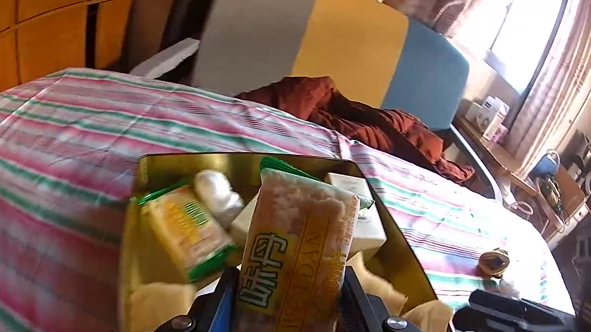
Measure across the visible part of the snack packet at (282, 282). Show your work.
Real size ≈ 4.0 cm
Opposite edges: (240, 275), (338, 292)
Size in pixels = √((338 − 240)² + (292 − 275)²) = 99 px
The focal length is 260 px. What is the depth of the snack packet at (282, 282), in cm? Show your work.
Depth = focal length × real size ÷ size in pixels = 260 × 4.0 ÷ 99 = 10.5 cm
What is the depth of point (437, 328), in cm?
17.9
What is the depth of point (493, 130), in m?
1.096
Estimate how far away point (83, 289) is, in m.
0.183
